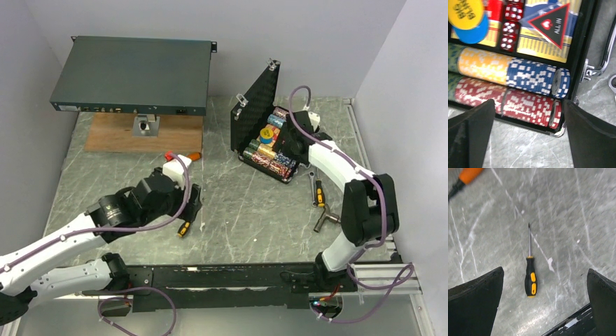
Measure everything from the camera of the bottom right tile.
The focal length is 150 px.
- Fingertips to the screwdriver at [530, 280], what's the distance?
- Approx. 16.7 cm.
